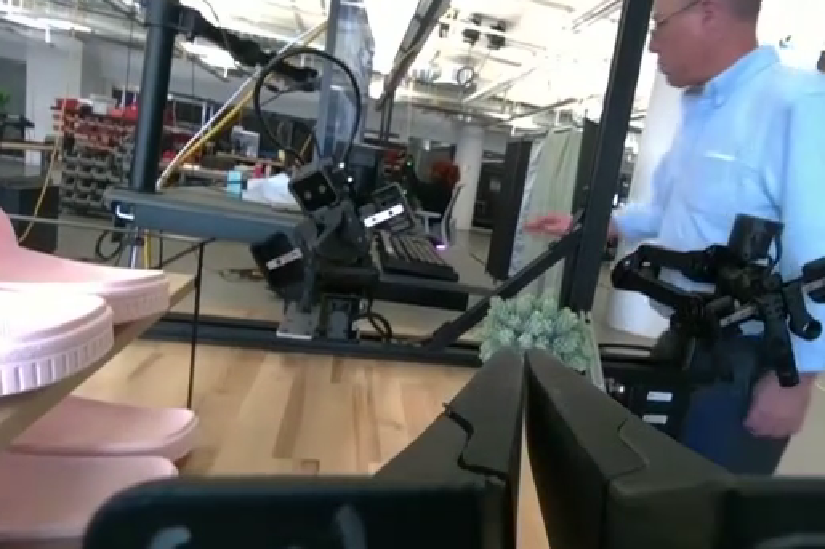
The left/right gap between the gripper fingers and the pink slide at x=34, y=336 measures twenty-one centimetres left.
Along where the gripper points, the separation between its tips and the pink slide at x=34, y=336 is eleven centimetres.
